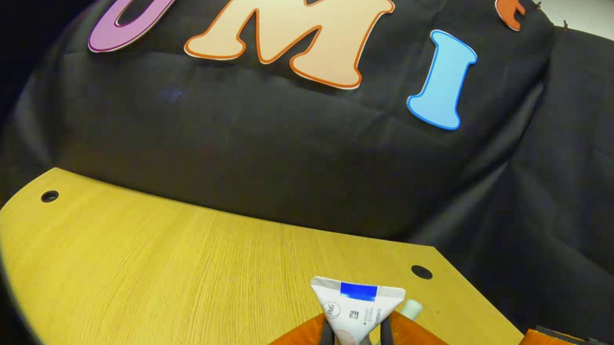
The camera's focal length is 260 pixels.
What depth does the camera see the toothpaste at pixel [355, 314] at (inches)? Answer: It's 4.3 in away.
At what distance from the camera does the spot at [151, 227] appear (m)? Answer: 0.376 m, roughly.
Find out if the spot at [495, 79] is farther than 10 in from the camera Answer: Yep.
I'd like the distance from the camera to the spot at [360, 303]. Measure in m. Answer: About 0.113 m from the camera.
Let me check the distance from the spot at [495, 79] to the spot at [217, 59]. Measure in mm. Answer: About 695 mm.
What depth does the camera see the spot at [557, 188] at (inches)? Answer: Estimated at 18.0 in.
